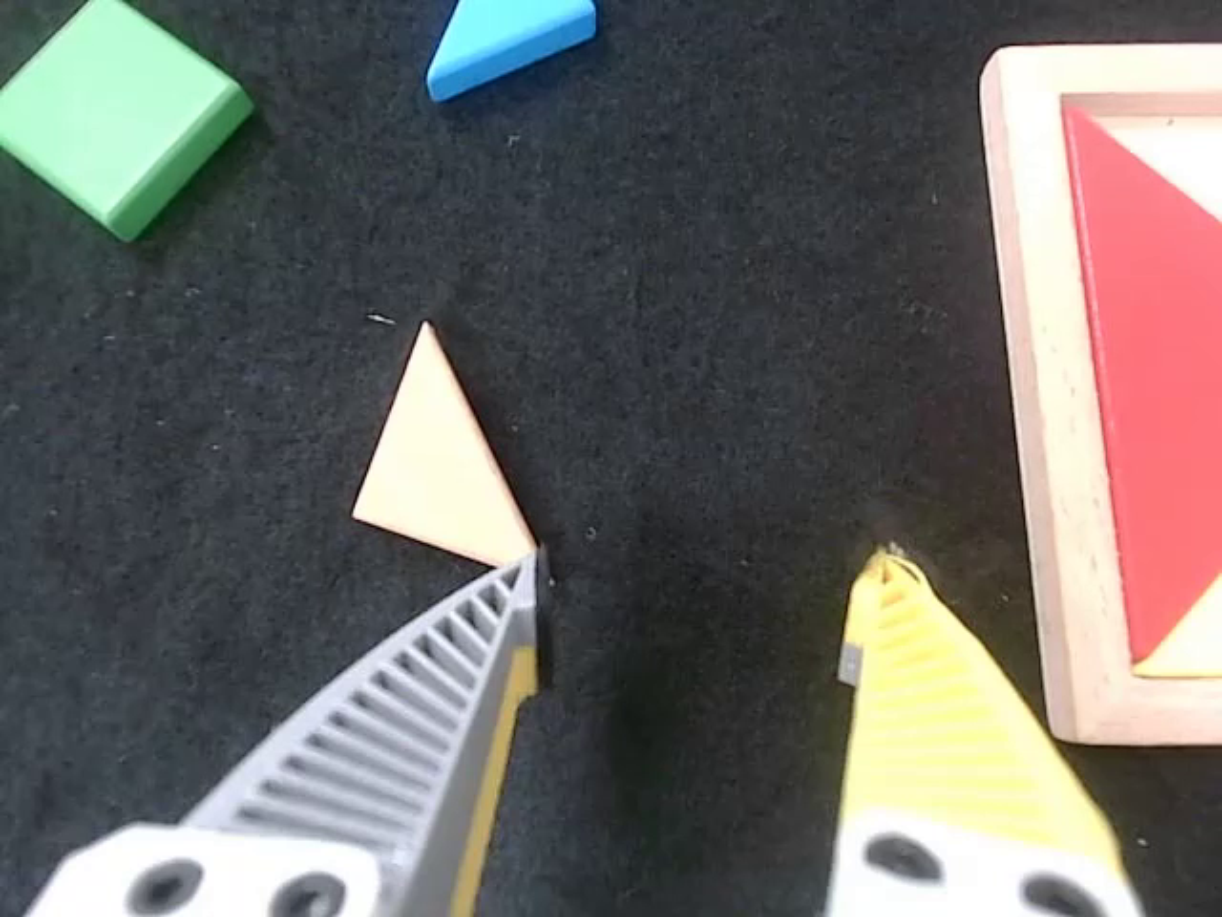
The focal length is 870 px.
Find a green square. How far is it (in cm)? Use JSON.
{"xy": [117, 109], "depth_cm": 15.5}
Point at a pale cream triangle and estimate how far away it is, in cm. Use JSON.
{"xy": [434, 488], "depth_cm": 14.1}
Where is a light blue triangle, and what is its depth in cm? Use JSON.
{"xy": [493, 37], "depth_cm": 16.0}
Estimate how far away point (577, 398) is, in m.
0.15
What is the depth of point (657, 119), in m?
0.16
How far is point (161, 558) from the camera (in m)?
0.15
